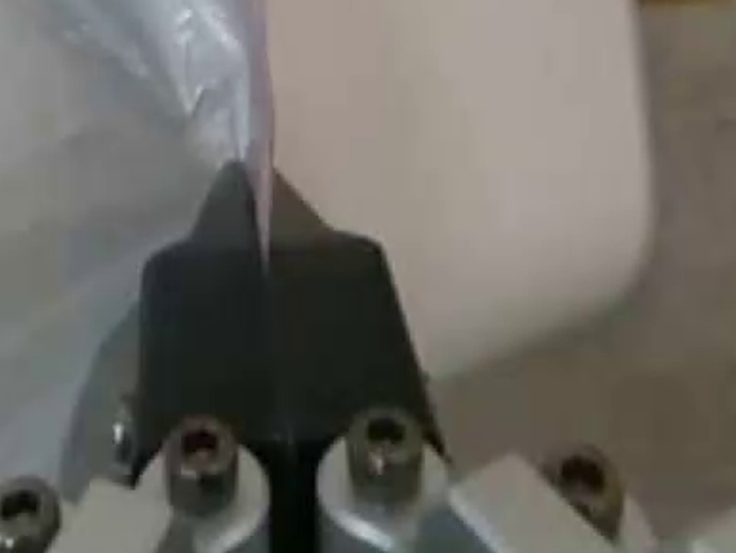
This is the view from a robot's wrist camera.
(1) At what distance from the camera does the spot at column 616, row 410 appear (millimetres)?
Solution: It's roughly 450 mm from the lens.
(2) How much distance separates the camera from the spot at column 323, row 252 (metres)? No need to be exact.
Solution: It's roughly 0.13 m from the lens.
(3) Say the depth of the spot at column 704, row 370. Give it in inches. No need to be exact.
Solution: Estimated at 17 in.
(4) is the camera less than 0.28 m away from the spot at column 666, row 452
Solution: no
